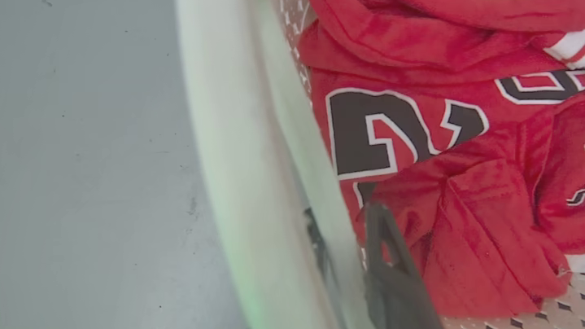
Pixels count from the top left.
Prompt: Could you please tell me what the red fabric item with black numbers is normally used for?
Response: Wearing, often for sports

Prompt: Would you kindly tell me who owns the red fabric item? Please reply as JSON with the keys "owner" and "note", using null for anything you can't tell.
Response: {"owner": null, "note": "The photo doesn't show who owns it, so I can't tell."}

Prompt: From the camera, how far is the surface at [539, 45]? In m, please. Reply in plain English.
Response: About 0.195 meters from the camera.

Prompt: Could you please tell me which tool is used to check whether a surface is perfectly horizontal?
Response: A spirit level

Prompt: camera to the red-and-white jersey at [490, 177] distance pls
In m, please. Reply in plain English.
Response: About 0.204 meters.

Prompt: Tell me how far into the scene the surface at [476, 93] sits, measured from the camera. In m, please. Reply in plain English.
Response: Roughly 0.209 meters from the viewpoint.

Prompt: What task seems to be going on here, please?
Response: Moving clothing into or out of a basket

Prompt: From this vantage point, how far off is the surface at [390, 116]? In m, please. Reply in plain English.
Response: It's 0.211 meters away.

